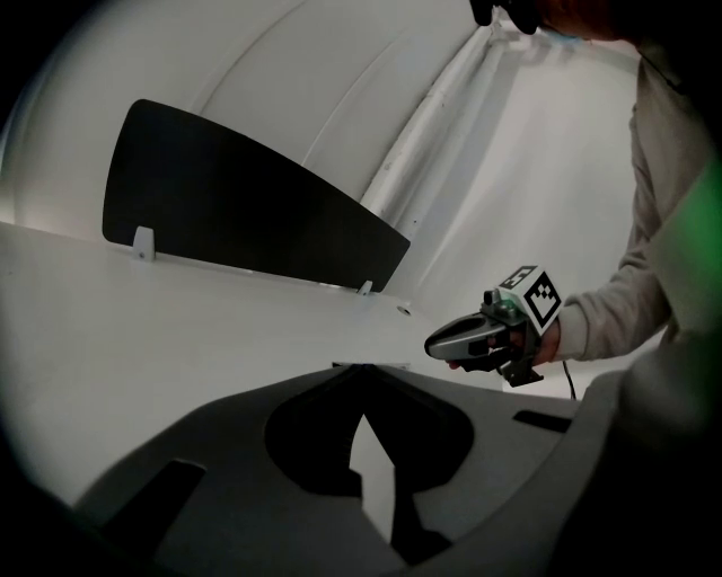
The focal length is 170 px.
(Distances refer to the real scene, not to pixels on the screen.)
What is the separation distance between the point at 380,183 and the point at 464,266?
0.592 metres

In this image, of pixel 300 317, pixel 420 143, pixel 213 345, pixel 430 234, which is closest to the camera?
pixel 213 345

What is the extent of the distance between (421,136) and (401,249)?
0.405 metres

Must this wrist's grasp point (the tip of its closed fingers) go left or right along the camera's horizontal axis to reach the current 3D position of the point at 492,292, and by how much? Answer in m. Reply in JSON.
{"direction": "right", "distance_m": 0.185}

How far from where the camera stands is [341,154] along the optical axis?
17.15 inches

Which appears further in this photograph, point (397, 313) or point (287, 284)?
point (397, 313)

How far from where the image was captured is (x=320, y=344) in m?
0.290

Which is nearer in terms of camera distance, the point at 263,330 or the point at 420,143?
the point at 263,330

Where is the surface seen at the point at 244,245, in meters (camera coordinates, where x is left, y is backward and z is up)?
(0.244, -0.306, 0.085)

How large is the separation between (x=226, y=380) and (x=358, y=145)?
0.641 meters

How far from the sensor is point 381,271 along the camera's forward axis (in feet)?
2.069

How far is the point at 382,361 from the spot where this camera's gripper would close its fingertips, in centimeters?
24.8

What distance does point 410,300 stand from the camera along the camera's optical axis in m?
0.953

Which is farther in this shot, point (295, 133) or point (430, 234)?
point (430, 234)

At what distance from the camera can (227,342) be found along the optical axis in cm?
18.9

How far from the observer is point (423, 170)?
24.00 inches

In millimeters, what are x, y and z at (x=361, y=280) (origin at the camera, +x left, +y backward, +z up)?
(3, -591, 22)

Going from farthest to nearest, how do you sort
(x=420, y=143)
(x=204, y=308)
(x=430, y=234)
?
(x=430, y=234) → (x=420, y=143) → (x=204, y=308)

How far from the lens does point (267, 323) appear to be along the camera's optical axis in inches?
10.35

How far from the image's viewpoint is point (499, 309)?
0.638 feet

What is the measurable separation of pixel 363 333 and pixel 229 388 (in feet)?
0.967

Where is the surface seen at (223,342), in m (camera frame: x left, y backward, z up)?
(0.185, -0.185, -0.075)

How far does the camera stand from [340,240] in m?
0.448

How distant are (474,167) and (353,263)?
0.927 m

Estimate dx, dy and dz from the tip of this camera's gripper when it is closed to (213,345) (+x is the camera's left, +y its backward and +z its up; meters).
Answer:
(0.199, -0.062, -0.023)

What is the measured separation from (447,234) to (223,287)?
0.971 meters

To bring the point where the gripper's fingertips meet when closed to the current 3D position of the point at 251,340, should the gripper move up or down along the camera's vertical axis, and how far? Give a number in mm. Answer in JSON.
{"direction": "down", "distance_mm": 26}
